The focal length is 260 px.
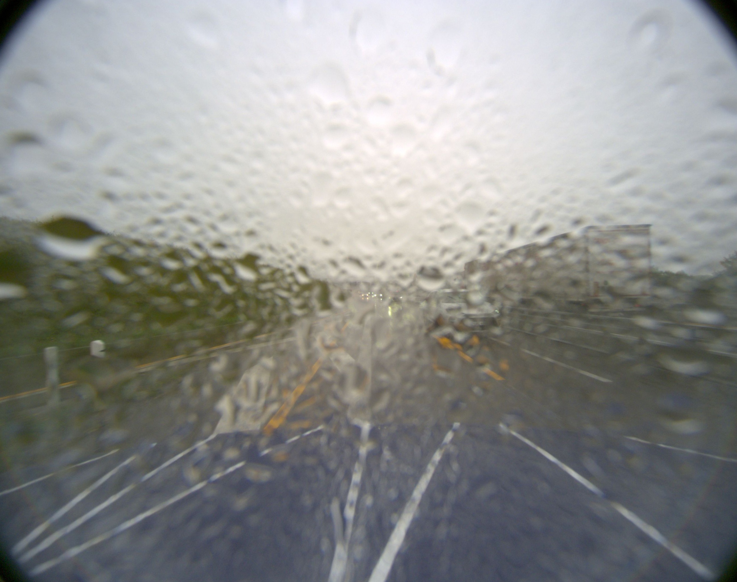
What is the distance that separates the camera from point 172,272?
808 inches

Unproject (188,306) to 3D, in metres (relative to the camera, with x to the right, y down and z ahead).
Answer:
(-12.46, 0.88, 17.75)

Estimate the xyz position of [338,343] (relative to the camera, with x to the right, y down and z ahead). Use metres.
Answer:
(-1.05, 1.66, 8.65)

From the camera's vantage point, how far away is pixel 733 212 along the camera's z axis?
26.9 feet

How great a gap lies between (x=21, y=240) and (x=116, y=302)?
6.30 meters

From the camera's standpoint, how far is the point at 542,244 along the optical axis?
1317 cm

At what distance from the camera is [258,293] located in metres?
27.8

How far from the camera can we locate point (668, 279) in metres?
8.98

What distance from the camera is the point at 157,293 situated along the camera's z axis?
1694cm

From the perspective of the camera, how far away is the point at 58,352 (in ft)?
28.7

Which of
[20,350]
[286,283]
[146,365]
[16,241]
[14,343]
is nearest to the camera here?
[146,365]

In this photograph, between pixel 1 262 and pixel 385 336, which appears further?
pixel 1 262

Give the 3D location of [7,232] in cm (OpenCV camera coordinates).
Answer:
(-1993, -337, 1423)

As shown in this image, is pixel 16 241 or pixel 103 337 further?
pixel 16 241

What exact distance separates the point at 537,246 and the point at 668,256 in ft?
16.6

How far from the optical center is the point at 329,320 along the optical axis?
16.1m

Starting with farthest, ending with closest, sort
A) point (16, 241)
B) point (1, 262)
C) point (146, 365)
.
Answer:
point (16, 241) → point (1, 262) → point (146, 365)

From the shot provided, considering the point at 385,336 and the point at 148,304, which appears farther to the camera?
the point at 148,304

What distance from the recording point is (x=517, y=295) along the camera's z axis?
15643mm

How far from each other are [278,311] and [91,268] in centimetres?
1140

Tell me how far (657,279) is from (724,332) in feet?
8.18

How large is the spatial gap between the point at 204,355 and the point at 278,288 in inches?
1115

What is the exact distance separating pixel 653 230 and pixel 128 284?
25.4 metres
